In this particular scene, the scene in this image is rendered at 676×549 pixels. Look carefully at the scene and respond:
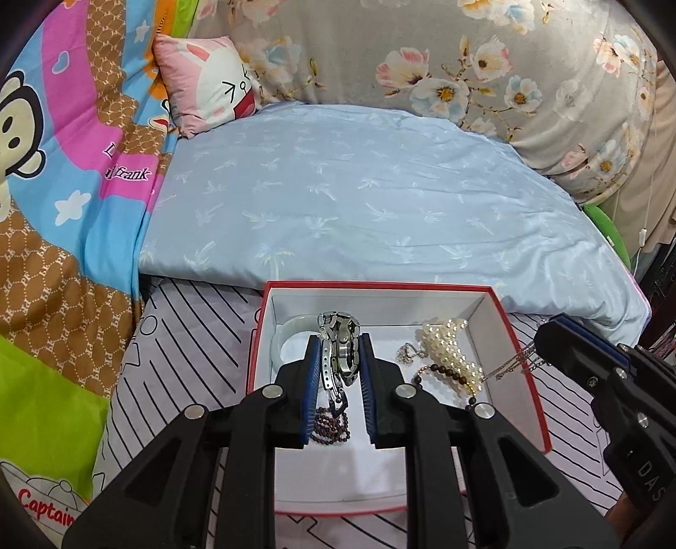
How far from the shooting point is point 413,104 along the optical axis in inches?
30.81

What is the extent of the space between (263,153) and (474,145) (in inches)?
27.66

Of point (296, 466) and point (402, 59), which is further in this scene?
point (402, 59)

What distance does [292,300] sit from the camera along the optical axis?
0.238 metres

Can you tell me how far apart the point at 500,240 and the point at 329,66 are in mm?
791

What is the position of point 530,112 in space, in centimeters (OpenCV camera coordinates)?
(75.2, -63.5, 65.7)

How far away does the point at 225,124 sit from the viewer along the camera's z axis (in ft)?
2.048

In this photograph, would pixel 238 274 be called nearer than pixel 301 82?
Yes

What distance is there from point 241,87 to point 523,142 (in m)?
1.072

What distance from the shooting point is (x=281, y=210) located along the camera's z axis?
0.338 meters

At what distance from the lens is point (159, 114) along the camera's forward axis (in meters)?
0.416

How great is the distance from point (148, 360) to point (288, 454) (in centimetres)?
16.9

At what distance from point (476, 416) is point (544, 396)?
276 mm

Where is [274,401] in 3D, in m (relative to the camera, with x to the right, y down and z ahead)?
(-0.020, 0.040, 0.074)

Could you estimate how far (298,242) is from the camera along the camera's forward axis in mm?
300

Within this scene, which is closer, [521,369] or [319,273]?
[521,369]

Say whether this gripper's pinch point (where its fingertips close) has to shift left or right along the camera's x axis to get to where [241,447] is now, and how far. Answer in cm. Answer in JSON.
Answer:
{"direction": "left", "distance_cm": 2.5}

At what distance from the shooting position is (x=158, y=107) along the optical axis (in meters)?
0.423

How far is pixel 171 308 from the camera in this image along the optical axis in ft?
0.833

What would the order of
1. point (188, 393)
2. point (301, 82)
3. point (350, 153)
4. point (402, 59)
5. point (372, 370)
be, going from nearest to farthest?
1. point (372, 370)
2. point (188, 393)
3. point (350, 153)
4. point (402, 59)
5. point (301, 82)

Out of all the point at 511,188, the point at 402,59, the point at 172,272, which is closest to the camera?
the point at 172,272

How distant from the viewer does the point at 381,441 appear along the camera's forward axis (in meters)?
0.065

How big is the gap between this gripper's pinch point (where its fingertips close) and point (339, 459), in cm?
12.6

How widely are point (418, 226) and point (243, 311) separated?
258 millimetres

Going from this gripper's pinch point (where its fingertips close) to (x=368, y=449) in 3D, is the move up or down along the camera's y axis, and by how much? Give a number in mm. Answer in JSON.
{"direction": "down", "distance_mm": 114}

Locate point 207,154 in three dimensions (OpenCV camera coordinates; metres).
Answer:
(-0.277, -0.254, 0.459)

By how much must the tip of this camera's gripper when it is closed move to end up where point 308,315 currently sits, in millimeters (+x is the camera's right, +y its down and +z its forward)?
(-28, 5, 119)
